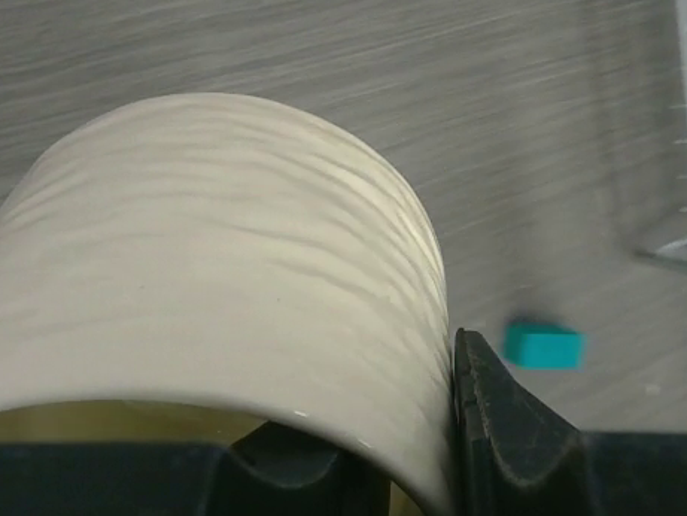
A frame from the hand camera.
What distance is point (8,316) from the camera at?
It's roughly 8.5cm from the lens.

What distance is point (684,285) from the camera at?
It's roughly 48.7cm from the lens.

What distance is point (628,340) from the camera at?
It's roughly 47.7cm from the lens.

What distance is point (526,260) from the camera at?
It's roughly 43.0cm from the lens.

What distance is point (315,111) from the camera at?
It's roughly 36.3cm from the lens.

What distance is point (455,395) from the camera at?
It's roughly 10.6cm from the lens.

